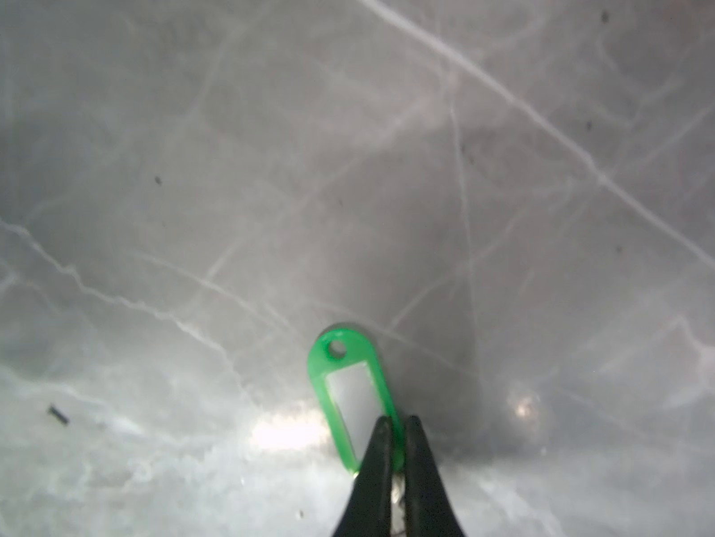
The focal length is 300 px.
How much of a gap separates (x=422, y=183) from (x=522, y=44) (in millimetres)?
44

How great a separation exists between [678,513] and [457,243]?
10.6cm

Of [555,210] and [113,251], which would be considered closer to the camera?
[555,210]

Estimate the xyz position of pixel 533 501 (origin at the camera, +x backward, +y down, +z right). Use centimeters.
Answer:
(-9.2, 7.0, 5.7)

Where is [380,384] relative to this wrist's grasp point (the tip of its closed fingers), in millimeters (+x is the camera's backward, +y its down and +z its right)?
(0, -14, -4)

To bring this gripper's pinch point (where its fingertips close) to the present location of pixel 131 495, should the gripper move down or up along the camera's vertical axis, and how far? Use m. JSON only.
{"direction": "down", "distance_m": 0.025}

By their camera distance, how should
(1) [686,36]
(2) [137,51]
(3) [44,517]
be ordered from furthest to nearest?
(3) [44,517]
(2) [137,51]
(1) [686,36]

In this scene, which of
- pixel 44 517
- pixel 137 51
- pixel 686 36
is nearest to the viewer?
pixel 686 36

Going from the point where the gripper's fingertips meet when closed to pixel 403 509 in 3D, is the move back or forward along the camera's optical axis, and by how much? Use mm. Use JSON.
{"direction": "back", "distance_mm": 32}

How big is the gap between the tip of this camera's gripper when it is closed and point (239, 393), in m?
0.052

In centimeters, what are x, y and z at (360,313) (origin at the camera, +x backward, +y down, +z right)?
(-9.4, 1.3, 0.2)

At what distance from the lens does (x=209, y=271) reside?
4.00 inches

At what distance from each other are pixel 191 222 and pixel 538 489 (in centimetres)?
13.6

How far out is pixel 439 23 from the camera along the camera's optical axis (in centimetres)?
8.0

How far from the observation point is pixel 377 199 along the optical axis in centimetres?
8.9

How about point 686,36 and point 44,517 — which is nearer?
point 686,36

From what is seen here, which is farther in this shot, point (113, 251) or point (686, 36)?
point (113, 251)

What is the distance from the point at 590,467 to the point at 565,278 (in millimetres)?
57

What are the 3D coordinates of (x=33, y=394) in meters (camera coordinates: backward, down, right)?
(-0.118, 0.040, -0.110)

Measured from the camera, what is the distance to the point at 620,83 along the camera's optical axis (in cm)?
7.3

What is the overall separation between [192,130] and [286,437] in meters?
0.096

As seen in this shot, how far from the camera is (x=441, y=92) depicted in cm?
8.2

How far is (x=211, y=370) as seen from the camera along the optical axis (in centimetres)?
10.6

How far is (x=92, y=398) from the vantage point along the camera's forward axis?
0.115 metres

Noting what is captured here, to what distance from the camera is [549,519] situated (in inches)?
3.63

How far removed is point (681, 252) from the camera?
76mm

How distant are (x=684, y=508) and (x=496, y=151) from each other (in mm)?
119
